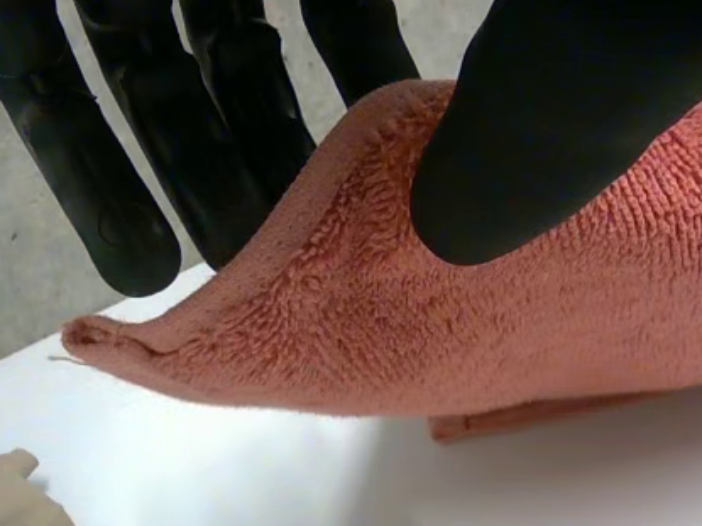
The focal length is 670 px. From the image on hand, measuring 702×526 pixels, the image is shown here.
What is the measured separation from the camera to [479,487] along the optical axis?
0.840 feet

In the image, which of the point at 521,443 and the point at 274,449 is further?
the point at 274,449

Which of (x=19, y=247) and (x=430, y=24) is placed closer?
(x=19, y=247)

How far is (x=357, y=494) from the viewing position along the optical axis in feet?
0.893

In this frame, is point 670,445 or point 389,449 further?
point 389,449

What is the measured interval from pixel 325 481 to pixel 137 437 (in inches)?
5.65

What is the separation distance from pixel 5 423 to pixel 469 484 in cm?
36.3

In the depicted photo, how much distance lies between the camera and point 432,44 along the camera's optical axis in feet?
2.409

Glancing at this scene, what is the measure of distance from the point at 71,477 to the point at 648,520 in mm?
292

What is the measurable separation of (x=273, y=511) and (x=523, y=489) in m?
0.104

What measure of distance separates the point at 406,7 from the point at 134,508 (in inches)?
22.92

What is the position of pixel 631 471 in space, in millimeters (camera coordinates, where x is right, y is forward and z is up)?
(101, 240, -75)

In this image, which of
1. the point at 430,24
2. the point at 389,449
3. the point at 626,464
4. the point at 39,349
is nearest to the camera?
the point at 626,464

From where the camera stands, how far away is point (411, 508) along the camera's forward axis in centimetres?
25.7

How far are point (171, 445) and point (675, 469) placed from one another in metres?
0.245

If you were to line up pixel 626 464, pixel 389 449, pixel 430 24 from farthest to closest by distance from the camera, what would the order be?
1. pixel 430 24
2. pixel 389 449
3. pixel 626 464

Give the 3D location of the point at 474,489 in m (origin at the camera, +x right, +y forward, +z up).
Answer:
(0.047, 0.256, -0.088)

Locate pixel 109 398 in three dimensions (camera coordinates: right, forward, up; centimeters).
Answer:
(-16.5, 44.1, -9.2)

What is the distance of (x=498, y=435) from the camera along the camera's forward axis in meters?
0.280

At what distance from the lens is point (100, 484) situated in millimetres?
343

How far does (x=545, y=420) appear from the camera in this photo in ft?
0.910

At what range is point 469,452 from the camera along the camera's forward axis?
0.907ft

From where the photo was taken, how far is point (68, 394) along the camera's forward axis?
474mm
